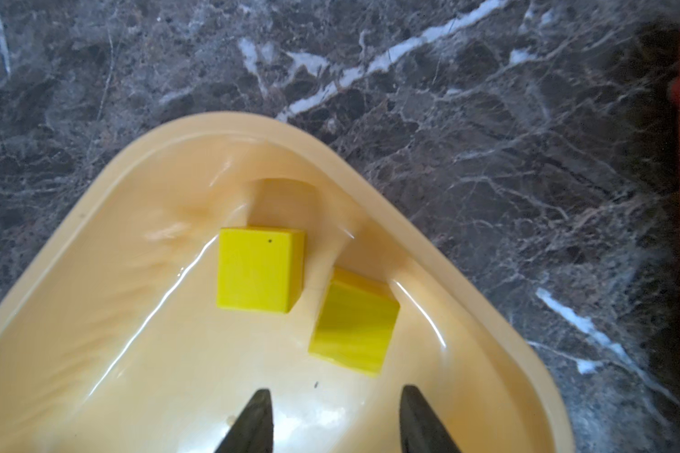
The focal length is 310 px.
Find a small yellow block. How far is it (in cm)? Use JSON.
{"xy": [259, 251], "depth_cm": 11.9}
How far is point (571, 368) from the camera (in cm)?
14.7
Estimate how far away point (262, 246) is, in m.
0.12
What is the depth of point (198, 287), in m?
0.15
